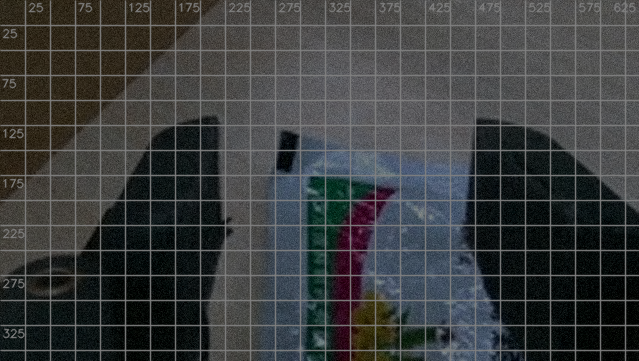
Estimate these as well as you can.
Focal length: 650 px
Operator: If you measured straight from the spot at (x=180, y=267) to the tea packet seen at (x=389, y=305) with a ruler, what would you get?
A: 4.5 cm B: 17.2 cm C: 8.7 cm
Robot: C
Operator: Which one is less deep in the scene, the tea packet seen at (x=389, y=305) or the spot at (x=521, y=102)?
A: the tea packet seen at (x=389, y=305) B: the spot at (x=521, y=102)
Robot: A
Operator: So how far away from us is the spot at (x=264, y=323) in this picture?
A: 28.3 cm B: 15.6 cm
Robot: B
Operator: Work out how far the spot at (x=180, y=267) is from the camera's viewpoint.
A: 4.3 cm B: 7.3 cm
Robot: B
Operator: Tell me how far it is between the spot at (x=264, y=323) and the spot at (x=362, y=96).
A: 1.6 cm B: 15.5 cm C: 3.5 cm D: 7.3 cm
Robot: D
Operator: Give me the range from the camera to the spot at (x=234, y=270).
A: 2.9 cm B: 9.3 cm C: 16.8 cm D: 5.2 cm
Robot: C
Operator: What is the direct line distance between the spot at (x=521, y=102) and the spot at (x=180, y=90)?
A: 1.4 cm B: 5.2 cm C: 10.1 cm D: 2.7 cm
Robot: C
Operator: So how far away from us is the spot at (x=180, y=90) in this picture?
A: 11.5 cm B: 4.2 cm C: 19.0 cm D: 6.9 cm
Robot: C
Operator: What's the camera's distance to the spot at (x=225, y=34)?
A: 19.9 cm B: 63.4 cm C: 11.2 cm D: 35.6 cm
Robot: A
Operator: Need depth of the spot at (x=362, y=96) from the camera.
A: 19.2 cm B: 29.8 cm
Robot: A
